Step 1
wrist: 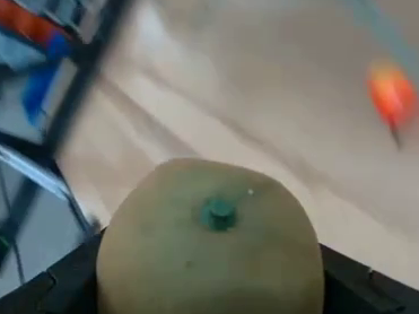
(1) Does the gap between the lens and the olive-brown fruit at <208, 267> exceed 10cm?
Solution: no
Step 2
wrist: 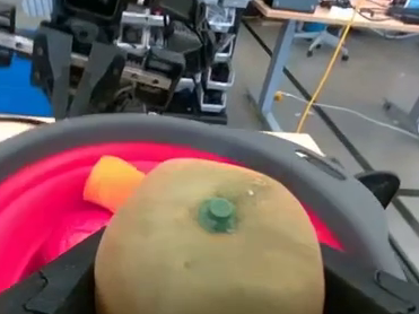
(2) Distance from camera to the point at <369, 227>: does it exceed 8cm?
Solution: yes
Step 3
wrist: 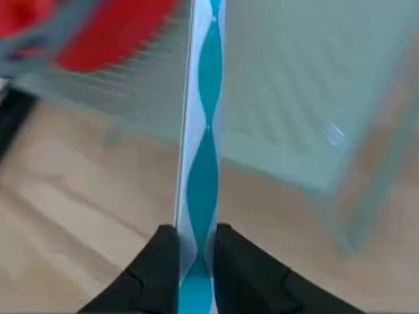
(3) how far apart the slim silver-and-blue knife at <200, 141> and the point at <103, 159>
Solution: 38.7cm
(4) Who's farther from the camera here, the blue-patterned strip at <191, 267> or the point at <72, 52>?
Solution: the point at <72, 52>
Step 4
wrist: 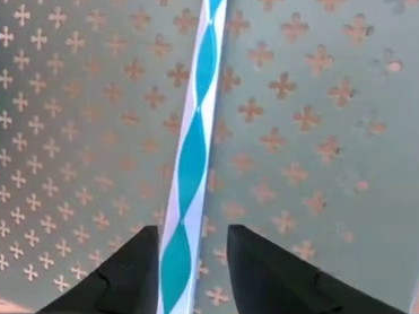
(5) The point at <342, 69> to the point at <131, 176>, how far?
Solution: 7.1cm
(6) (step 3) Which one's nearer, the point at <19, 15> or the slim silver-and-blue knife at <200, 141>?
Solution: the slim silver-and-blue knife at <200, 141>
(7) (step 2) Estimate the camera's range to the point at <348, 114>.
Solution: 299.2cm
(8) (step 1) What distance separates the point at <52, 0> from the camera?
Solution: 203.7cm
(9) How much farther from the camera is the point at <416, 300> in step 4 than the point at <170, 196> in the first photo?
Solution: 3.2cm
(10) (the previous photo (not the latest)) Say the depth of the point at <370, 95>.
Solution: 19.9cm
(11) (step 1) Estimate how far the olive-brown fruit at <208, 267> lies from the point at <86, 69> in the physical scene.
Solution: 61.7cm
